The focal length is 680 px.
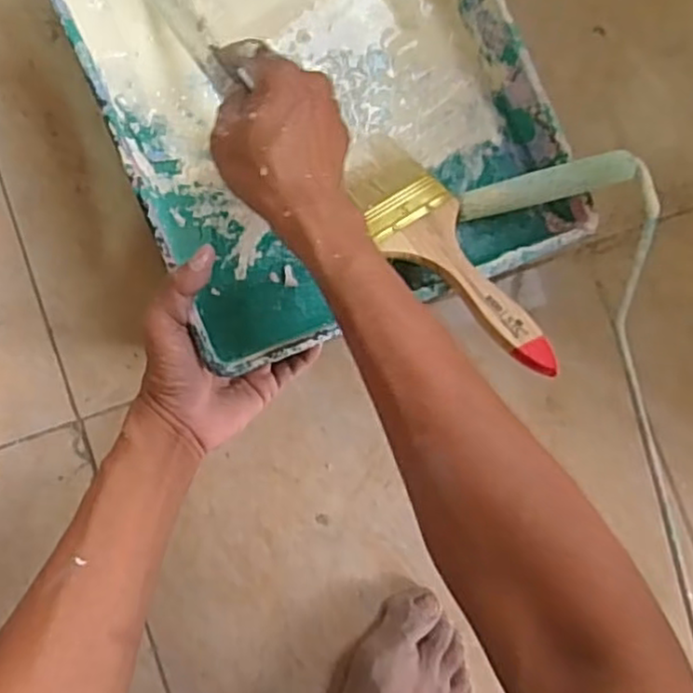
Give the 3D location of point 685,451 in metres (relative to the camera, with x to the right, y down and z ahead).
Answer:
(0.240, 0.073, 0.582)

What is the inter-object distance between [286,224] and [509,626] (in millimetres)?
202

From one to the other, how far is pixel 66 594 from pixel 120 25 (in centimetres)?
36.4

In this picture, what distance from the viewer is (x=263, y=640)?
0.507 metres

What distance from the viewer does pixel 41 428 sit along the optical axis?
0.470 m

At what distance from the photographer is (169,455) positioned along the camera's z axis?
1.272 feet

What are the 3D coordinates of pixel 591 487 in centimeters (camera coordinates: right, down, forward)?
(17.0, 10.0, 56.6)

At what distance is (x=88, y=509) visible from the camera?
34.9 cm

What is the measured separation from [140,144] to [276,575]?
1.052ft

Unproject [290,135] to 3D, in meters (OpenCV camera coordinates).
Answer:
(-0.032, -0.112, 0.353)

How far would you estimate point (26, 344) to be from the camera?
46.5cm

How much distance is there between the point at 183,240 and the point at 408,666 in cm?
32.8

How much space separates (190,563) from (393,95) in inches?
14.30

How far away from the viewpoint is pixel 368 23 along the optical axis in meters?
0.485

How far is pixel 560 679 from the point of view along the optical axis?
11.62 inches

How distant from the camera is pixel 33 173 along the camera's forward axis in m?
0.464

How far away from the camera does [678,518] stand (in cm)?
58.3

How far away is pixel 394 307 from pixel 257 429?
208 millimetres
